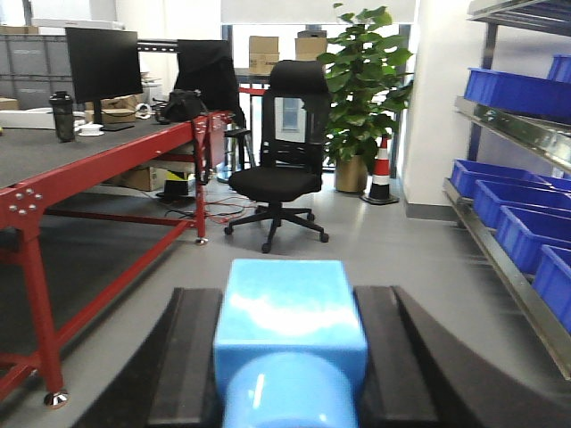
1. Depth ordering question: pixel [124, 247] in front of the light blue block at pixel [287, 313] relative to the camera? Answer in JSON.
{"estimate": false}
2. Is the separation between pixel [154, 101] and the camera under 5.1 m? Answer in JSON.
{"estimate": true}
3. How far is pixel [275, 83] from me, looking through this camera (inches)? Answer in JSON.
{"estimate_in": 108.6}
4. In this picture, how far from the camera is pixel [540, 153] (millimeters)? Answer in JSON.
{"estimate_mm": 1513}
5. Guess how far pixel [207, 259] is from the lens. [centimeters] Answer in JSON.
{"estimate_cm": 243.3}
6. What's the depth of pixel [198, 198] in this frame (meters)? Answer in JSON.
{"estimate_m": 2.583}
